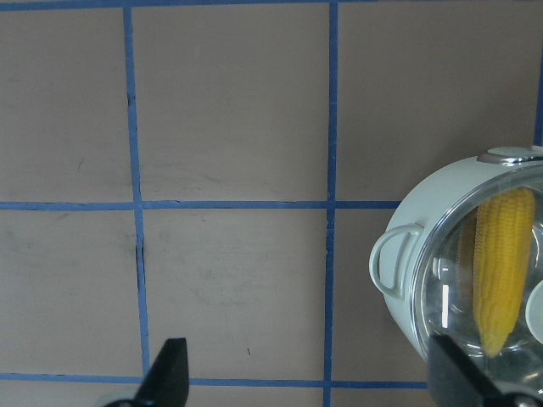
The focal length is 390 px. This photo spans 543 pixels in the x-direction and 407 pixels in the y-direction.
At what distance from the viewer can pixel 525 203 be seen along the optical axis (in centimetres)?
37.7

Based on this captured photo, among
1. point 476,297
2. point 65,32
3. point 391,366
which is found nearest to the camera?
point 476,297

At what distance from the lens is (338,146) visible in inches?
18.34

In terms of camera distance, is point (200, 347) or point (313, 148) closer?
point (313, 148)

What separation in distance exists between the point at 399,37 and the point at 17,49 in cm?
44.8

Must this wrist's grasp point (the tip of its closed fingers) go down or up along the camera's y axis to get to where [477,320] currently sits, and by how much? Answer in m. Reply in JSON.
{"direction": "down", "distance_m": 0.068}

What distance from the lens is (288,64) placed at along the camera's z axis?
0.45m

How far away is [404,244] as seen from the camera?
369 millimetres

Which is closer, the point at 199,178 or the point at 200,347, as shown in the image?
the point at 199,178

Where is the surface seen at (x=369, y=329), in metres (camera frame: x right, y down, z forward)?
(0.119, 0.161, 0.497)

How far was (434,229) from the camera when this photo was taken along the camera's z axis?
1.120ft

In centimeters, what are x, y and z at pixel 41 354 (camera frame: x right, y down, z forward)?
(-31.2, 20.2, 52.1)

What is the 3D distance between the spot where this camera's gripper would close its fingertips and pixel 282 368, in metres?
0.38

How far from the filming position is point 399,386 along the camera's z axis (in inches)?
19.96

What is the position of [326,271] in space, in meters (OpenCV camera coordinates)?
(0.064, 0.086, 0.489)

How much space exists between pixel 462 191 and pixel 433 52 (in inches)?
7.53

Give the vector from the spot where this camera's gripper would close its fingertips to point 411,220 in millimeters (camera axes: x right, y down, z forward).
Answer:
(121, -41, 225)

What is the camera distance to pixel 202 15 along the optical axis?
450 millimetres

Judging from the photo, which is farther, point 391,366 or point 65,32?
point 391,366

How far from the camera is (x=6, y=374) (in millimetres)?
528

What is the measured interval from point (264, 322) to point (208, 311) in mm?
73

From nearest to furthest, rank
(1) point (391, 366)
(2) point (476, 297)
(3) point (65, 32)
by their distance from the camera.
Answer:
(2) point (476, 297) < (3) point (65, 32) < (1) point (391, 366)

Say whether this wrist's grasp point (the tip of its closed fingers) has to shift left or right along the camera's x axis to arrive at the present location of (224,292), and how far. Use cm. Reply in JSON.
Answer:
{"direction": "left", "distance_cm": 7.6}

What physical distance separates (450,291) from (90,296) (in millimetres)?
442

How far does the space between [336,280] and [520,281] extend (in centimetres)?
19.6

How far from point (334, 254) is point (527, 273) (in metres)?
0.20

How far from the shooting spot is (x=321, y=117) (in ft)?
1.51
